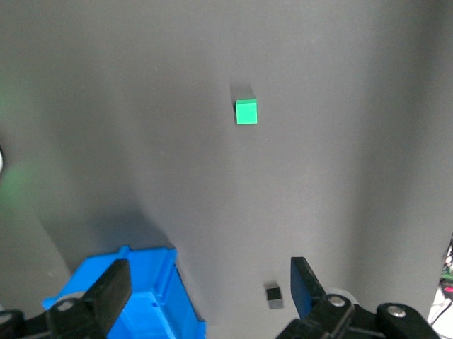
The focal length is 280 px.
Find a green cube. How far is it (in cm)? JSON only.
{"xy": [245, 106], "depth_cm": 46.0}
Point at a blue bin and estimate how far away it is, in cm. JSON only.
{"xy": [158, 312], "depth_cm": 54.0}
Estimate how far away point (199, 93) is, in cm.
48.8
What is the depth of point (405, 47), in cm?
42.6
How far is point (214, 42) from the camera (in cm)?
44.8
